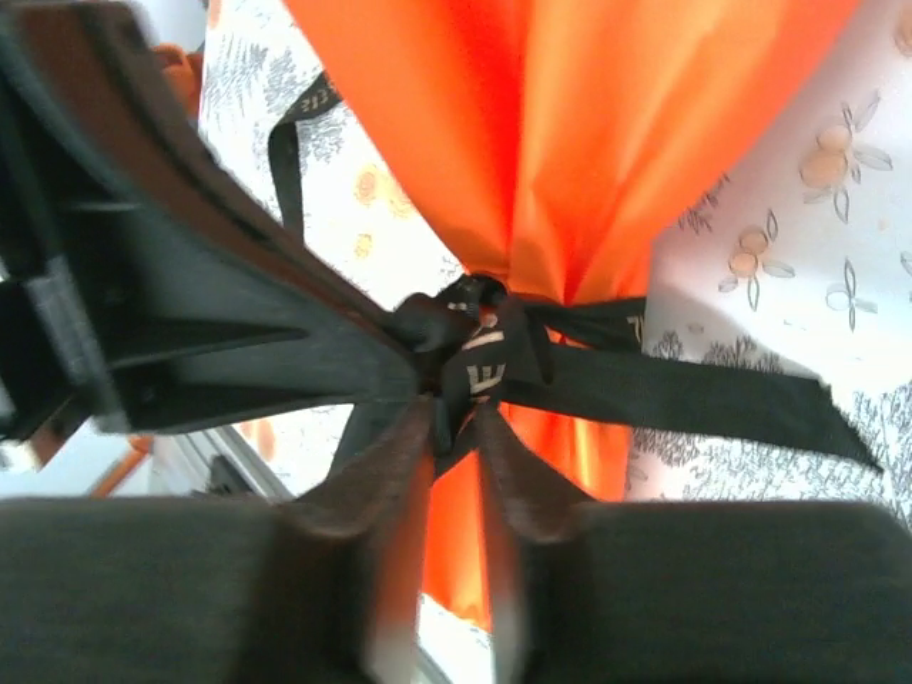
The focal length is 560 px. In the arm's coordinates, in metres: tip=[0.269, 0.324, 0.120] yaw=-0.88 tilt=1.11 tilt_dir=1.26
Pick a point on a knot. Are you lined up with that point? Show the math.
Knot: at (459, 416)
Going straight down, the gripper lands at: (572, 396)
Offset right in the image: about -0.003 m
Offset up in the image: about -0.002 m
Image right, in the arm's axes = (cos(yaw), sin(yaw)) = (cos(-0.88), sin(-0.88)) = (0.637, -0.771)
Image up, in the arm's axes = (-sin(yaw), cos(yaw)) = (0.771, 0.637)
Move = offset right * image right + offset up * image up = -0.003 * (0.637, -0.771) + (-0.002) * (0.771, 0.637) = (-0.003, 0.001) m
Target = tip + move = (0.269, 0.324) + (-0.003, 0.001) = (0.266, 0.325) m
Length of the move = sqrt((-0.003)^2 + 0.001^2) = 0.003 m
Lined up (within 0.02 m)? 0.003 < 0.02, so yes
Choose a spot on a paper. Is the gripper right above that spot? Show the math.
Paper: at (570, 128)
Going straight down, the gripper lands at: (572, 396)
Offset right in the image: about 0.010 m
Offset up in the image: about 0.081 m
Image right, in the arm's axes = (cos(yaw), sin(yaw)) = (cos(-0.88), sin(-0.88)) = (0.637, -0.771)
Image up, in the arm's axes = (-sin(yaw), cos(yaw)) = (0.771, 0.637)
Move = offset right * image right + offset up * image up = 0.010 * (0.637, -0.771) + 0.081 * (0.771, 0.637) = (0.069, 0.044) m
Target = tip + move = (0.269, 0.324) + (0.069, 0.044) = (0.338, 0.368) m
Length of the move = sqrt(0.069^2 + 0.044^2) = 0.082 m
Lined up (within 0.02 m)? 0.082 >= 0.02, so no
